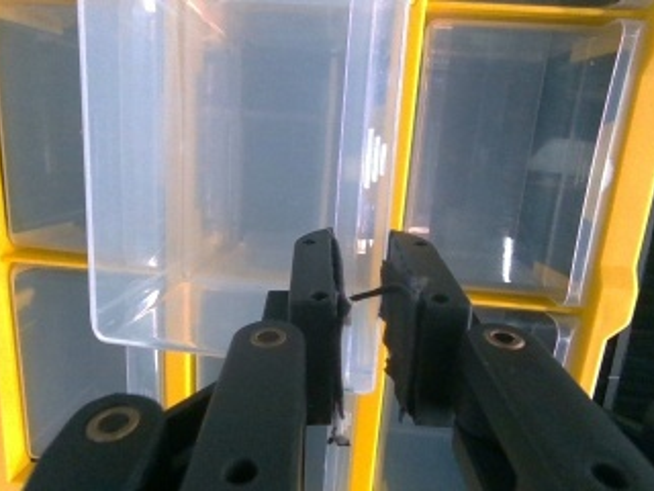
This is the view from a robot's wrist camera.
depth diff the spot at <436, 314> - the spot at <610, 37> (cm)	-10.6
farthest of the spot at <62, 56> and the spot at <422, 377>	spot at <62, 56>
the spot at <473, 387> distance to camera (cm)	6.8
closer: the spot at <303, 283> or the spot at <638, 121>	spot at <303, 283>
